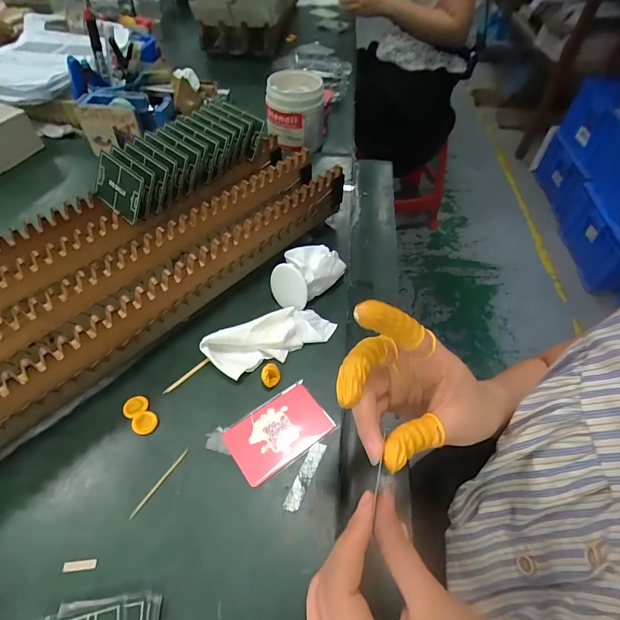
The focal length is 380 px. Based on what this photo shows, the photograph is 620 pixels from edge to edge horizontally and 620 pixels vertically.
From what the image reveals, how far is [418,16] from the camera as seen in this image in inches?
39.80

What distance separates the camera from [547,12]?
6.584 ft

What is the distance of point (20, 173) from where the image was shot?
0.561 meters

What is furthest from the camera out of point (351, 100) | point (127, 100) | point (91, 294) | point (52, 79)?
point (351, 100)

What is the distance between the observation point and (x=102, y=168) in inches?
16.05

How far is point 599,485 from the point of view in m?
0.233

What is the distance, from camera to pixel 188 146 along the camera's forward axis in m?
0.418

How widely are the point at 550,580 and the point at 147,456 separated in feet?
1.029

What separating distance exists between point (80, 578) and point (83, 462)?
3.34 inches

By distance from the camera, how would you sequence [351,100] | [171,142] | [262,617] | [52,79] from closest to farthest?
[262,617], [171,142], [52,79], [351,100]

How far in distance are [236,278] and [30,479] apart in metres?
0.250

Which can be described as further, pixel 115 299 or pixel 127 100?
pixel 127 100

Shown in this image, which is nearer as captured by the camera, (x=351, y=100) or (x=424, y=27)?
(x=351, y=100)

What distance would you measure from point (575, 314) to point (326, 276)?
134.6cm

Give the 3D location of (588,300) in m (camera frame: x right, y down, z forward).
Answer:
(1.035, -0.035, 1.409)

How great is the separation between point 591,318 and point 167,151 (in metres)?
1.522

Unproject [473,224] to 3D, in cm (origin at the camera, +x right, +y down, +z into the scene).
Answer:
(73.7, -38.6, 170.2)

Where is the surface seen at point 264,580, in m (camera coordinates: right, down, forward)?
(-0.033, 0.193, 0.270)

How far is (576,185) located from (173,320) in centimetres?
197.7

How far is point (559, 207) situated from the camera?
1700 mm

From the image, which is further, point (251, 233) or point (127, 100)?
point (127, 100)

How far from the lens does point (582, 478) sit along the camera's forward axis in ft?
0.790

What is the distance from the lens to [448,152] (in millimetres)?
1803
